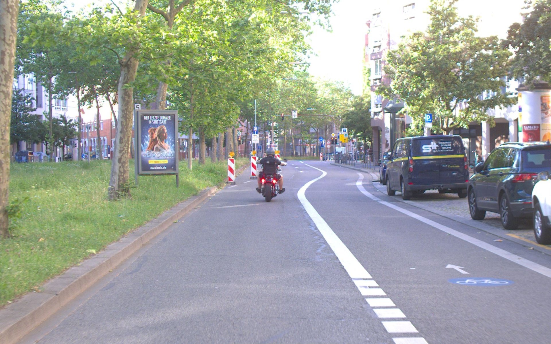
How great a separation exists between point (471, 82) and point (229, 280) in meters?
36.4

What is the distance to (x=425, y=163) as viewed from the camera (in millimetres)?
29339

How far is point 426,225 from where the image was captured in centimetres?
1955

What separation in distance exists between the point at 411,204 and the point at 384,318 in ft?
62.8

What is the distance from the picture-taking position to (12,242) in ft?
41.9

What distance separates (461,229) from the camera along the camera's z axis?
18.7m

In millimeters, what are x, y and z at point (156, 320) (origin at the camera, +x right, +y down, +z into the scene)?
(-1027, 1316, 8595)

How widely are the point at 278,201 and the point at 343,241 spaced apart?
12.1 meters

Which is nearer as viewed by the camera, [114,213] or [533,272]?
[533,272]

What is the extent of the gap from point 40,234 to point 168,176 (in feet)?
59.8

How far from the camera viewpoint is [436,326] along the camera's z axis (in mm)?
8356

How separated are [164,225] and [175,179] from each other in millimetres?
14076

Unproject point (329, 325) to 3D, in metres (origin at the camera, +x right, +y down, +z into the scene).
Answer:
(0.48, 1.34, 8.46)

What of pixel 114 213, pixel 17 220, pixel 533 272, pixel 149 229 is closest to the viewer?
pixel 533 272

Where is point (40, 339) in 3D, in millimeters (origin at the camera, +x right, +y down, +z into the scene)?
(-1854, 1354, 7826)

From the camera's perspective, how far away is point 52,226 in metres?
15.2

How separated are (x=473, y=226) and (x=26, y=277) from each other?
11764mm

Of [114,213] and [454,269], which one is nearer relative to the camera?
[454,269]

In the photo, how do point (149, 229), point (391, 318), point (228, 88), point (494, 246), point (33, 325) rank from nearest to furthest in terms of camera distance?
point (33, 325), point (391, 318), point (494, 246), point (149, 229), point (228, 88)

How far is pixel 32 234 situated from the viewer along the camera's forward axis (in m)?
13.6

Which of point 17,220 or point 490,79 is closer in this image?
point 17,220

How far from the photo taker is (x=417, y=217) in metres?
22.2

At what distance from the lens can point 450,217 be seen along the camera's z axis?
2229 cm
